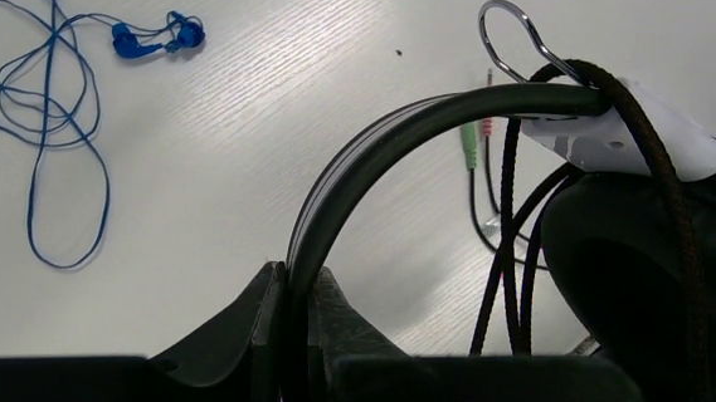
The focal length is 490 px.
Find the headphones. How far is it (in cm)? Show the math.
Position in the image: (185, 30)
Edges: (114, 44), (201, 25)
Apparent size = sqrt((201 - 114)^2 + (44 - 25)^2) = 89 px
Real size ≈ 5.8 cm
Distance from the camera = focal length * real size / apparent size = 490 * 5.8 / 89 = 31.9 cm
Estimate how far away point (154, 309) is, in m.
0.327
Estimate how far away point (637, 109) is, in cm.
11.9
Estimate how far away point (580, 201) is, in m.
0.156
